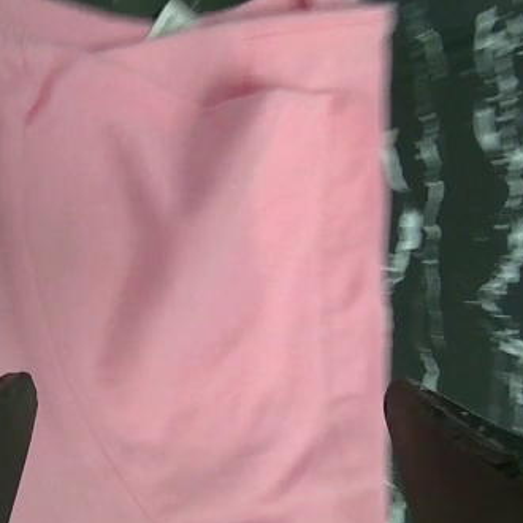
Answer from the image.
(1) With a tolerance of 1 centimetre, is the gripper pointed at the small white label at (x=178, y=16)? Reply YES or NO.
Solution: NO
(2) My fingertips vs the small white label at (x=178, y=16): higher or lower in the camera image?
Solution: Lower
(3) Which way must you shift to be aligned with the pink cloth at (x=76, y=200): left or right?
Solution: Left
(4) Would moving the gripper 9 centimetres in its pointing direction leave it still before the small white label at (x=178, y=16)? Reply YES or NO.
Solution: YES
